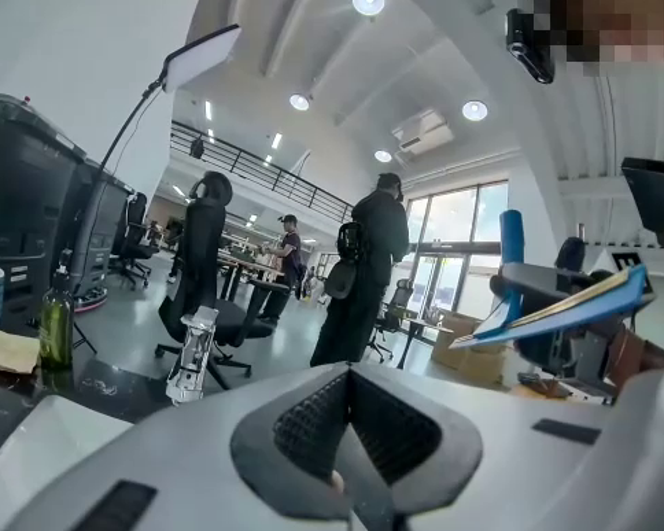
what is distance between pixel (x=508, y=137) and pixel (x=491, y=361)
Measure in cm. roughly 480 cm
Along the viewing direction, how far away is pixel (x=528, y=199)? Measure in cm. roughly 303 cm
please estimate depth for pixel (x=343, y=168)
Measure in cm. roughly 673 cm
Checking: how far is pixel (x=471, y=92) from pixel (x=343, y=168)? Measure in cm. roughly 448 cm
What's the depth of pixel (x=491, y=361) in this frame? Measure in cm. roughly 271 cm
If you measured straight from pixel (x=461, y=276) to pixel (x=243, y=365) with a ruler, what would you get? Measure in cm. roughly 492 cm
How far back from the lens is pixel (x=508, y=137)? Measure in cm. roughly 332 cm
